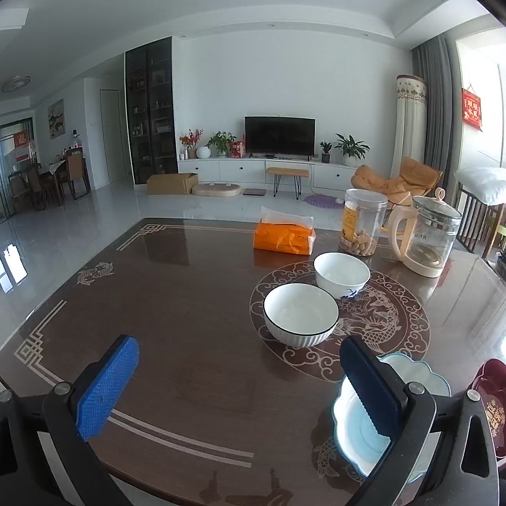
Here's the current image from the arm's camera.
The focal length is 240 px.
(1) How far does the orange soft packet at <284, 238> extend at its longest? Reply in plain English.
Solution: The longest side of the orange soft packet at <284, 238> is approximately 0.146 metres.
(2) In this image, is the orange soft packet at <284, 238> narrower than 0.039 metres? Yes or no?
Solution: No
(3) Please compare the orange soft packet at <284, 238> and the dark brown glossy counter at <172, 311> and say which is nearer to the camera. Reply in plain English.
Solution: When the orange soft packet at <284, 238> and the dark brown glossy counter at <172, 311> are compared by distance to the camera, the closer is the dark brown glossy counter.
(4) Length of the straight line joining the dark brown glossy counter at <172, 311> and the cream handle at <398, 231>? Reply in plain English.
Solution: Between the dark brown glossy counter at <172, 311> and the cream handle at <398, 231>, the distance is 0.590 metres.
